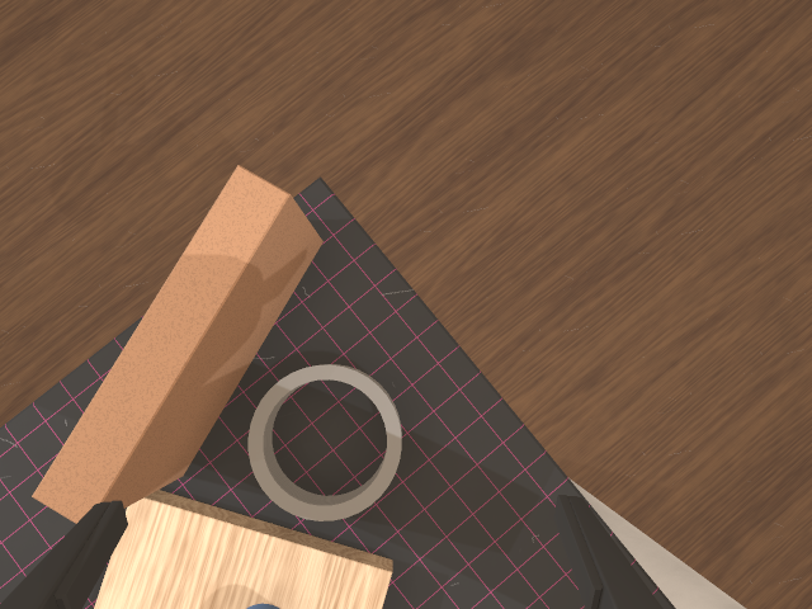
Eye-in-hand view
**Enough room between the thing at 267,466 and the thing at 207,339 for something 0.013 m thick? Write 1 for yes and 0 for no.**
1

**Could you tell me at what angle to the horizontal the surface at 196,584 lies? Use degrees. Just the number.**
0

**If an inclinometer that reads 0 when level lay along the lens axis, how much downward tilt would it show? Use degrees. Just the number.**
85

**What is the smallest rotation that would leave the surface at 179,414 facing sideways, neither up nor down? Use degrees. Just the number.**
0

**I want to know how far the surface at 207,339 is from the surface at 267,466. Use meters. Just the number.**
0.111

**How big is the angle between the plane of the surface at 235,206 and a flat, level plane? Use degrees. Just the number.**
0

